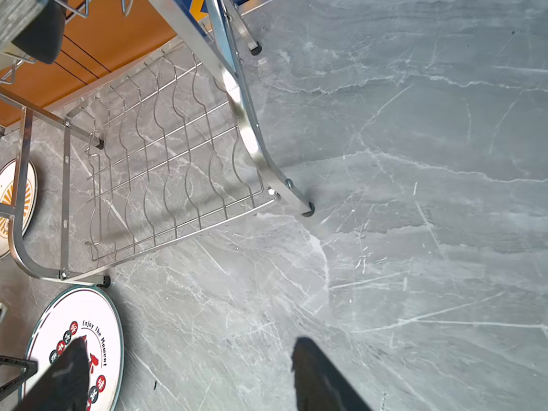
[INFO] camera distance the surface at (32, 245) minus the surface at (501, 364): 22 centimeters
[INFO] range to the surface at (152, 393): 39 centimeters
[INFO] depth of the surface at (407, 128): 37 centimeters
